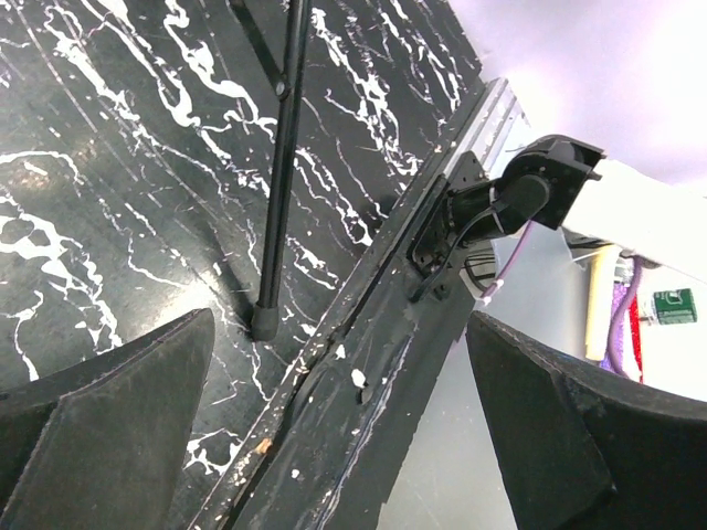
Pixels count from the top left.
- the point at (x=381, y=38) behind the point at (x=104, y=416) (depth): 15 in
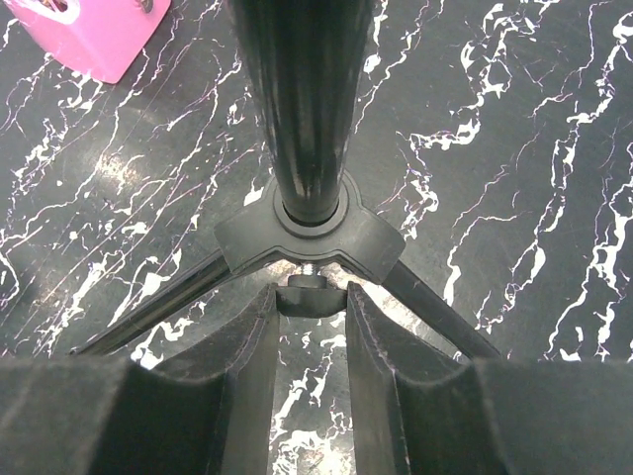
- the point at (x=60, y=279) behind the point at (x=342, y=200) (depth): 7 in
